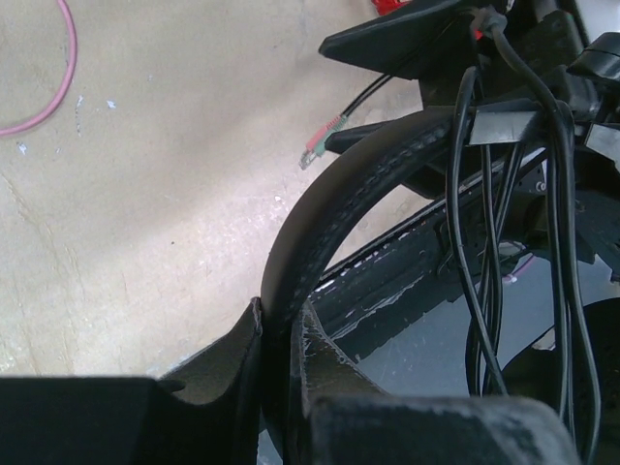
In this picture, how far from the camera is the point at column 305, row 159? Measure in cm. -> 40.9 cm
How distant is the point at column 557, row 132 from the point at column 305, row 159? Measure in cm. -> 30.5 cm
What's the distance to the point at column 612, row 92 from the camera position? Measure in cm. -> 12.3 cm
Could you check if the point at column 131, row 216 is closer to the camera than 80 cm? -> Yes
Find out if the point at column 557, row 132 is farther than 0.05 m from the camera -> Yes
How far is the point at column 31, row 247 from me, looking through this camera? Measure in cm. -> 31.9 cm
